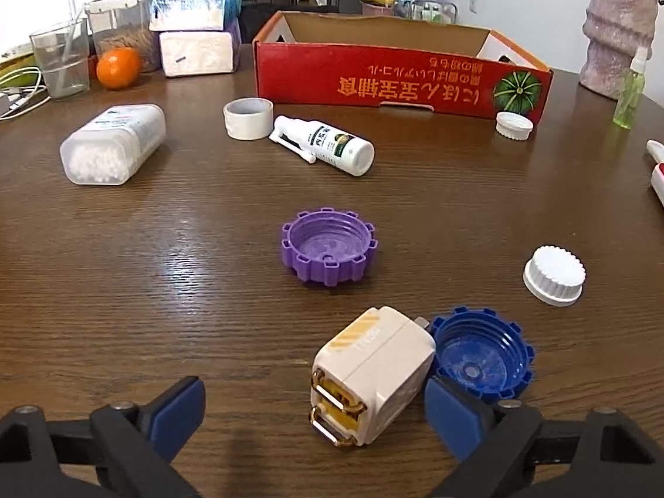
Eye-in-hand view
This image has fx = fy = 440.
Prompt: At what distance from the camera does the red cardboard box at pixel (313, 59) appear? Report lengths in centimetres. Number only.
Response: 40.5

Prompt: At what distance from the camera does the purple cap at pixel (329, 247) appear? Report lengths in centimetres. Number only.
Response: 25.5

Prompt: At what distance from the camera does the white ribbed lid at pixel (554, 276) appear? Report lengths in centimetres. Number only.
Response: 23.1

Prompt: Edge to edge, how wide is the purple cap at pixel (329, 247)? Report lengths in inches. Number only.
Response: 2.0

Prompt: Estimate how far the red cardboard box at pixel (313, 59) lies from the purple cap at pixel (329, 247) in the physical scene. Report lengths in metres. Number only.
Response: 0.251

